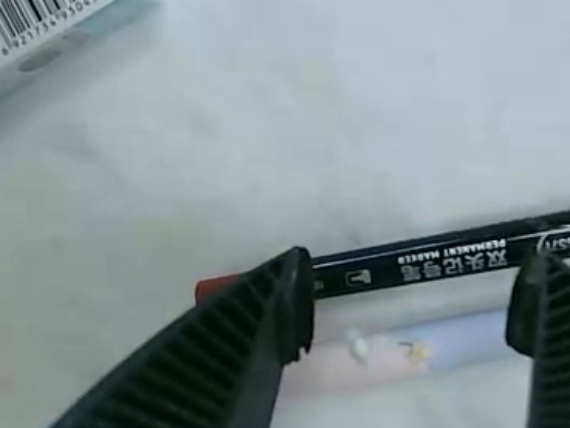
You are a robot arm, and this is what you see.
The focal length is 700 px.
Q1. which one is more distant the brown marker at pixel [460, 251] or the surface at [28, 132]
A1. the surface at [28, 132]

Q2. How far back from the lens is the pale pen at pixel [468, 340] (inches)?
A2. approximately 6.3 inches

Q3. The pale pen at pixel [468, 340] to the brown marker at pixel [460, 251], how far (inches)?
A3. approximately 0.8 inches

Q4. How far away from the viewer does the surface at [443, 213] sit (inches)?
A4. approximately 6.4 inches

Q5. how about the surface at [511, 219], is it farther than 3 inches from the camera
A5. yes

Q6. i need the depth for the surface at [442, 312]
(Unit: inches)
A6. approximately 6.5 inches

